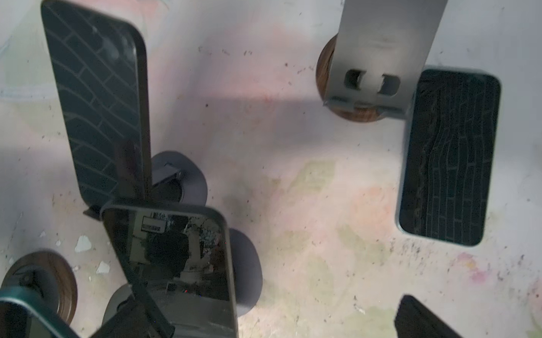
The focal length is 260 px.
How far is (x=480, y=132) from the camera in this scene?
0.235 meters

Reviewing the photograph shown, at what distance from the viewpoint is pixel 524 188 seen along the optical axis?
235 millimetres

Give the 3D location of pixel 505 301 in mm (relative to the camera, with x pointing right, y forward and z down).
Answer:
(204, 229, 108)

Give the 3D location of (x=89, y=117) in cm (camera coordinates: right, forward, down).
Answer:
(-12.0, 16.7, -3.2)

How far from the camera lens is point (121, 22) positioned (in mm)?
130

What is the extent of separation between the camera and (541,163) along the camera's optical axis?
0.235 m

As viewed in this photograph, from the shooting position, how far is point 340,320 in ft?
0.798

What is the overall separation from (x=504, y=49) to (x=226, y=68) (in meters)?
0.274

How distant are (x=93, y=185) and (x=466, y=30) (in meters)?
0.363

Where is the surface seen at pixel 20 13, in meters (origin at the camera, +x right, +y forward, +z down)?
(-0.329, 0.329, -0.191)

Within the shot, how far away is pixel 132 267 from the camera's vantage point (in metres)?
0.156

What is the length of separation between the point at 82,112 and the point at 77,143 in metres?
0.030

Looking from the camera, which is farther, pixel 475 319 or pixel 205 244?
pixel 475 319

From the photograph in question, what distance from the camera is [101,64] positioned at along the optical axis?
0.473ft

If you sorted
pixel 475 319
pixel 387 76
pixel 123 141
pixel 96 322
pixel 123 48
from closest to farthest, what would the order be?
pixel 123 48 → pixel 123 141 → pixel 387 76 → pixel 475 319 → pixel 96 322

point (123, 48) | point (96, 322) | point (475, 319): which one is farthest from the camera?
point (96, 322)

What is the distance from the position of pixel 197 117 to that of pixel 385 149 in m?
0.197

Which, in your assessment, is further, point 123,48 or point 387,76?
point 387,76

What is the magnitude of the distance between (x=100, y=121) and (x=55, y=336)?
124mm

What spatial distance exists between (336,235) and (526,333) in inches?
6.80

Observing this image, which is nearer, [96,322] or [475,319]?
[475,319]

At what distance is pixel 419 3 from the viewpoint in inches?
7.10

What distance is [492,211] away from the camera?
236 millimetres
